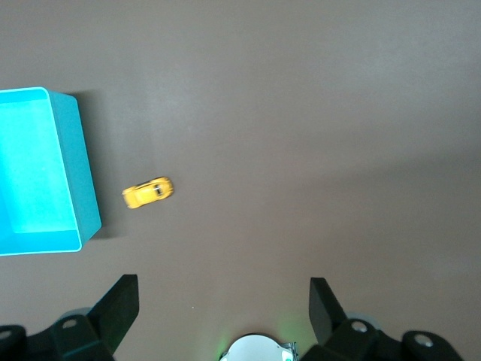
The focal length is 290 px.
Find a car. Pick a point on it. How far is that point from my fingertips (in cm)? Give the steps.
Where the fingertips would meet: pixel (224, 293), depth ≈ 16.4 cm
Car: pixel (159, 188), depth ≈ 63.7 cm
Forward = object depth − fingertip depth = 63.7 − 16.4 = 47.3 cm
Right of the fingertips ≈ -17.2 cm
Down from the fingertips ≈ -5.2 cm
Distance = √(forward² + right² + down²) = √(47.3² + (-17.2)² + (-5.2)²) = 50.6 cm
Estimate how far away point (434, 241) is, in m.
0.658
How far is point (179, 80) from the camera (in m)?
0.602
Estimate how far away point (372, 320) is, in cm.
71.1
